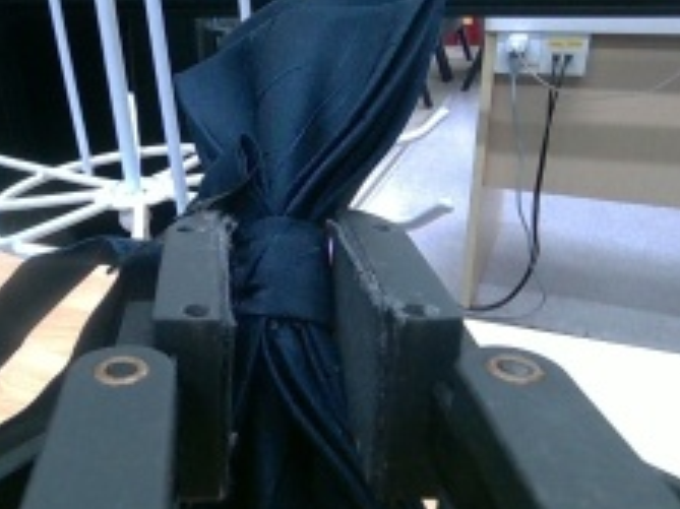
nearer the camera, the point at <400, 205> or the point at <385, 117> = point at <385, 117>
the point at <504, 269> observed depth (m) = 1.87
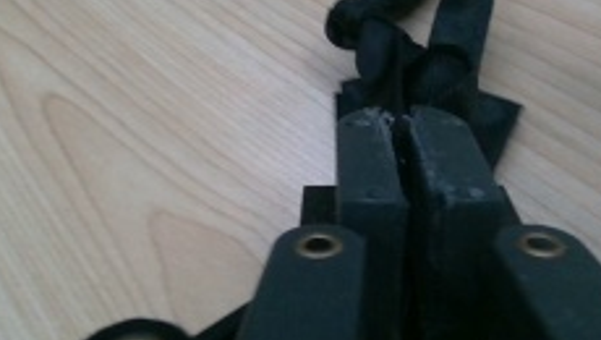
nearer the camera, the point at <309, 176> or the point at <131, 11> = point at <309, 176>
the point at <555, 139> observed depth (m) = 0.13
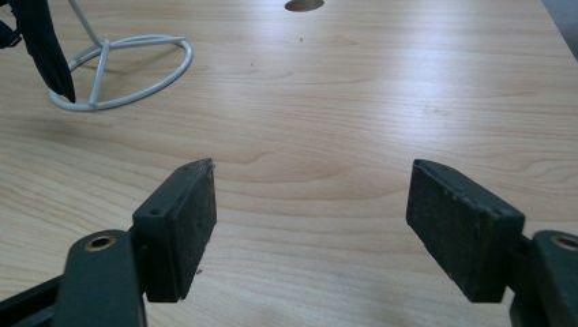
nearer the camera, the point at <22, 220> or the point at <314, 245> = point at <314, 245>
the point at <505, 311> observed depth (m) = 0.11
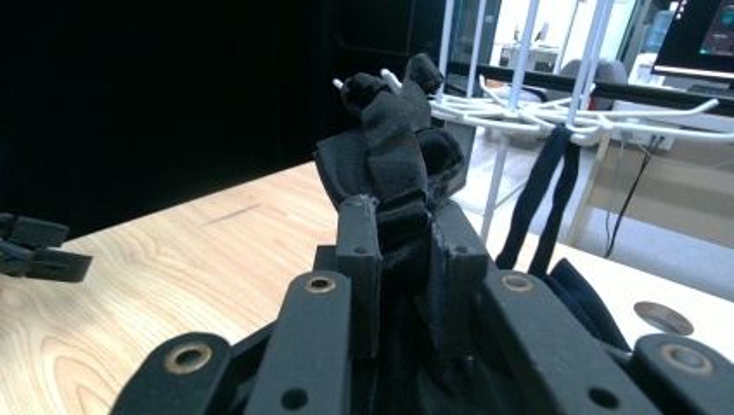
nearer the camera, the dark strap located at <539, 184> or the cloth located at <390, 163> = cloth
the point at <620, 196> observed depth (m) = 1.32
